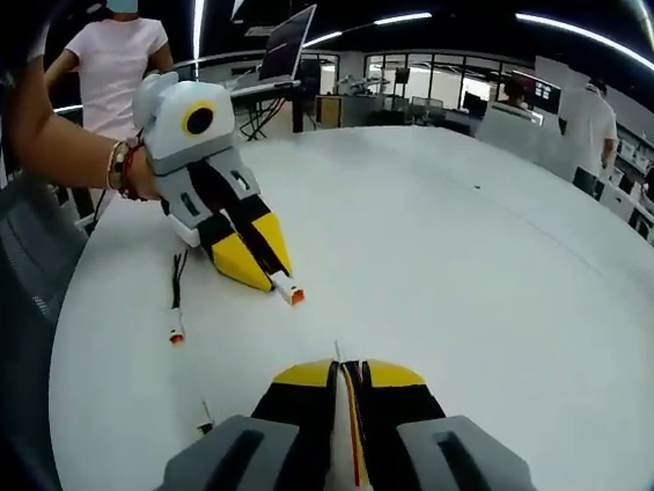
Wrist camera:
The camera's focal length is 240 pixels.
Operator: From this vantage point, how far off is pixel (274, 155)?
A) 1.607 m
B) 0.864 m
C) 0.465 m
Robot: C)
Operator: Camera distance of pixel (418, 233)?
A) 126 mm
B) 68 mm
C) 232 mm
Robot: C)
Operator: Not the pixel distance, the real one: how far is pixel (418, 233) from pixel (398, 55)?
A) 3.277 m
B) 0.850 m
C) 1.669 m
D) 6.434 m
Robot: D)
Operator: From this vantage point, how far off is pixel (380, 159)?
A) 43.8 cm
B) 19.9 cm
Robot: A)
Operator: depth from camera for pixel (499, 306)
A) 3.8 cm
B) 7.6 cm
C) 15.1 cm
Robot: C)
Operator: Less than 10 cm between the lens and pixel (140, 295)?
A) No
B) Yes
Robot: A)
